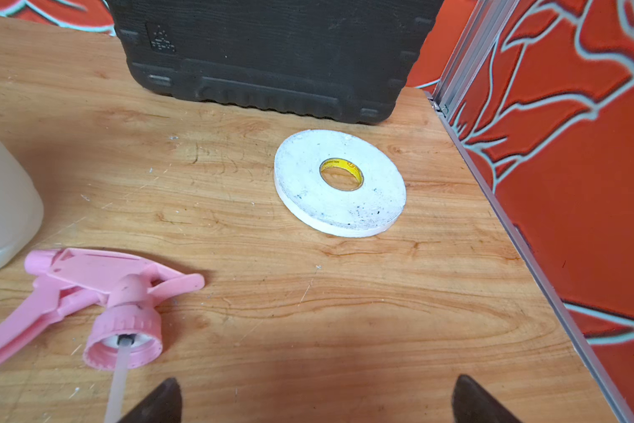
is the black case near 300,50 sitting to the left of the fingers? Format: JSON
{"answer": true}
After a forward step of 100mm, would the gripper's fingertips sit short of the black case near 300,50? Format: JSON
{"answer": true}
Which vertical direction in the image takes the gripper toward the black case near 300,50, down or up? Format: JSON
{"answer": "up"}
